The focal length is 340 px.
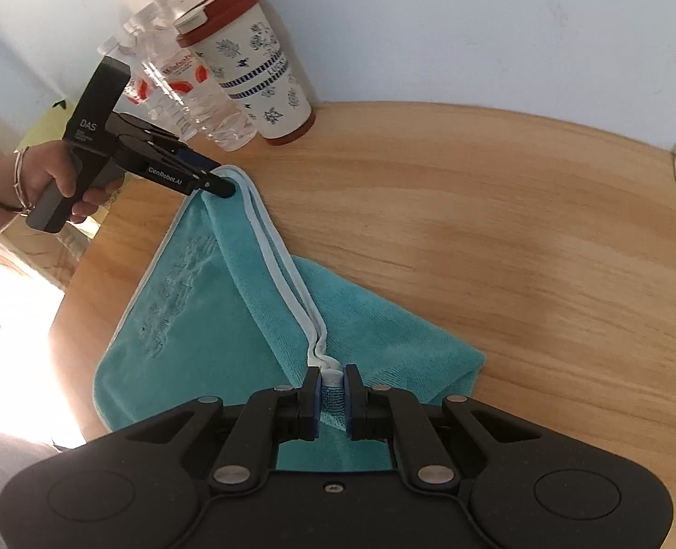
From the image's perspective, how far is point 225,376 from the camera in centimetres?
25.6

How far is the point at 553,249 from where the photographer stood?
0.207 meters

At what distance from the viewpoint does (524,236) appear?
0.724 ft

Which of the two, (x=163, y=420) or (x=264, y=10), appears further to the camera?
(x=264, y=10)

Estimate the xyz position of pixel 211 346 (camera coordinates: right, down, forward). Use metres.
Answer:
(-0.108, 0.061, 0.276)

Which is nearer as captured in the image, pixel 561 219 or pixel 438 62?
pixel 561 219

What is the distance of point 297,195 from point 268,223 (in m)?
0.045

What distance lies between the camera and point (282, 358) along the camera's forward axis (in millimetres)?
210

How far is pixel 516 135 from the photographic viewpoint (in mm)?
263

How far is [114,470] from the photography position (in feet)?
0.153

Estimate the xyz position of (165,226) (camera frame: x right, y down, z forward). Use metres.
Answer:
(-0.222, -0.064, 0.402)

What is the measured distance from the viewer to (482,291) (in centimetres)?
21.6

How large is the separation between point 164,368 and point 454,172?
316 millimetres

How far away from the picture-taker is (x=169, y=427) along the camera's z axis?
0.070 metres

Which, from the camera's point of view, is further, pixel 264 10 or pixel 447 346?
pixel 264 10

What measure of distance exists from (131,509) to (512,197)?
0.281 m

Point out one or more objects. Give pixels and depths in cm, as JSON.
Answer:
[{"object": "teal terry towel", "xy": [189, 327], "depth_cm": 29.5}, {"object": "round wooden table", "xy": [500, 234], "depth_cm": 22.9}]

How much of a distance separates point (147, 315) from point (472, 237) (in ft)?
1.063
